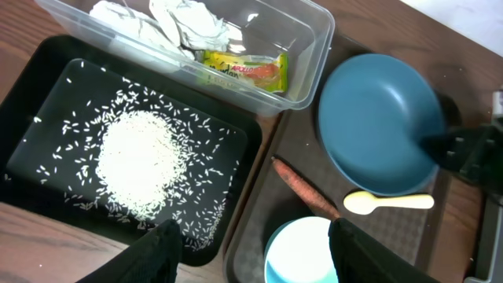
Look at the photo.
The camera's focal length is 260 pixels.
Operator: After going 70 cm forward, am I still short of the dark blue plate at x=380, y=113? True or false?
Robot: false
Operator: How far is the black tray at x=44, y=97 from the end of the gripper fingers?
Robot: 336 mm
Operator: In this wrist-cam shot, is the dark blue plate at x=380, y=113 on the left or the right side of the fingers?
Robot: right
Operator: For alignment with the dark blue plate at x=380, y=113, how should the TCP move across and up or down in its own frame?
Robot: 202 mm to the right; 66 mm down
